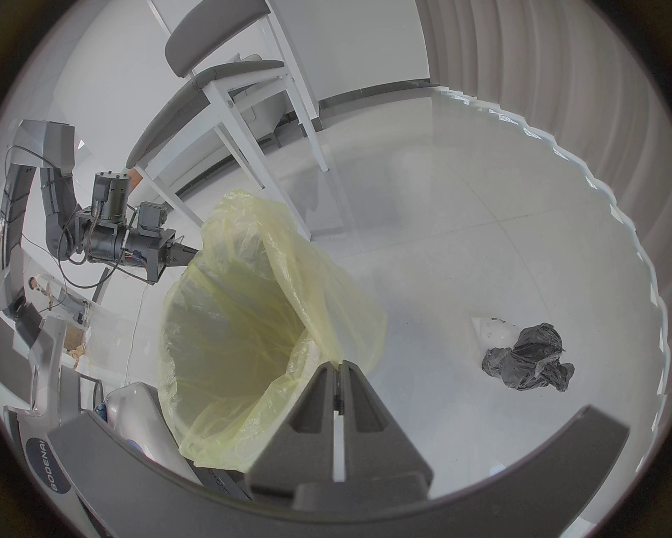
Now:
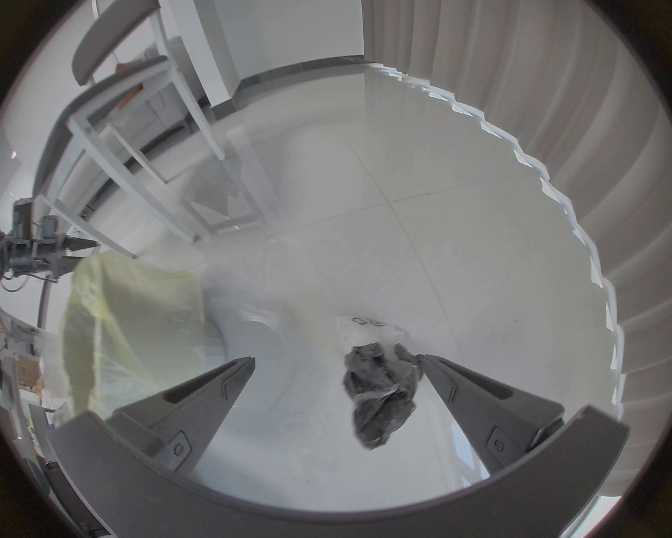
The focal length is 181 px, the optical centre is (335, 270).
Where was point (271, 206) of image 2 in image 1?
[392, 216]
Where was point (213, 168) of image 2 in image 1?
[316, 178]
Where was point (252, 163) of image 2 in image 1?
[360, 177]
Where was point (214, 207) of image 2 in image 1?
[329, 213]
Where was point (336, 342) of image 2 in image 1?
[468, 340]
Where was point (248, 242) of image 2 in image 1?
[375, 247]
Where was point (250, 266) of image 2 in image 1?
[381, 268]
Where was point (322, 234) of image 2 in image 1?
[447, 245]
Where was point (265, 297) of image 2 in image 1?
[399, 298]
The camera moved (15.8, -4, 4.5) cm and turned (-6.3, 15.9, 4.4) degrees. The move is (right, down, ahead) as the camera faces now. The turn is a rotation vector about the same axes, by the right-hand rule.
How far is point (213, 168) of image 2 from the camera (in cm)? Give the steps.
Same point in image 1: (316, 178)
Lens distortion: too large to triangulate
Estimated depth: about 49.5 cm
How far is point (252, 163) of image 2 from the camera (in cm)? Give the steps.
Same point in image 1: (360, 177)
Lens distortion: too large to triangulate
Estimated depth: about 47.5 cm
